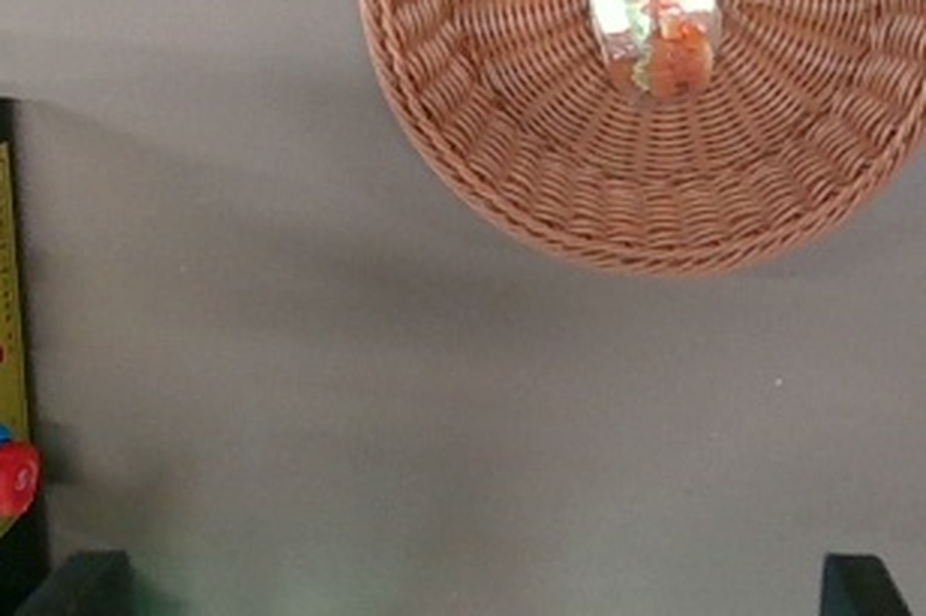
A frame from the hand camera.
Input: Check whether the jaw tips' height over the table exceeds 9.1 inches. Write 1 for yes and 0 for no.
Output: 1.
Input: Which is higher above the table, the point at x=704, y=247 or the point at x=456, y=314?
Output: The point at x=704, y=247.
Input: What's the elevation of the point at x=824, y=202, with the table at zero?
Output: 2.0 inches.
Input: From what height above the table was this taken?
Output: 24.2 inches.
